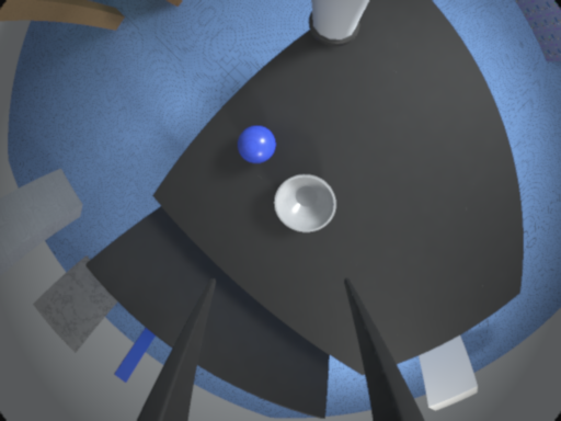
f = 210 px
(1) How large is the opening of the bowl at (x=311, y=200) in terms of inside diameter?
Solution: Roughly 4.1 inches
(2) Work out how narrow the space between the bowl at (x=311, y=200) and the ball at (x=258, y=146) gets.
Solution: Roughly 2.0 inches
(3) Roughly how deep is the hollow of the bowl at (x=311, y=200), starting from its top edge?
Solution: Roughly 1.7 inches
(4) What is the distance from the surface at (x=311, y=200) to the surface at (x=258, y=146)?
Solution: Roughly 6.2 inches
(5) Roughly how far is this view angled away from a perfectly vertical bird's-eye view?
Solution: Roughly 27 deg
